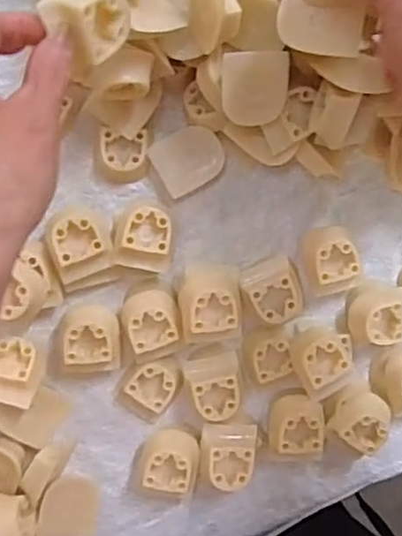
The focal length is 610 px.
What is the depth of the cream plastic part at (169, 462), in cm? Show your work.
Edges: (169, 428), (169, 495)
Real span ~ 4.6 cm
Apparent span = 495 - 428 = 67 px
Distance from the camera = focal length * real span / apparent span = 610 * 4.6 / 67 = 41.9 cm
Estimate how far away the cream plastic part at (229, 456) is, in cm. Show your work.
Edges: (229, 423), (229, 492)
Real span ~ 4.9 cm
Apparent span = 492 - 423 = 69 px
Distance from the camera = focal length * real span / apparent span = 610 * 4.9 / 69 = 43.3 cm
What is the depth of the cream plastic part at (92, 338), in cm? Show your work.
Edges: (88, 304), (88, 373)
Real span ~ 4.7 cm
Apparent span = 373 - 304 = 69 px
Distance from the camera = focal length * real span / apparent span = 610 * 4.7 / 69 = 41.6 cm
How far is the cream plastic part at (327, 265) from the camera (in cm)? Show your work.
Edges: (322, 226), (337, 293)
Real span ~ 4.8 cm
Apparent span = sqrt((337 - 322)**2 + (293 - 226)**2) = 69 px
Distance from the camera = focal length * real span / apparent span = 610 * 4.8 / 69 = 42.4 cm
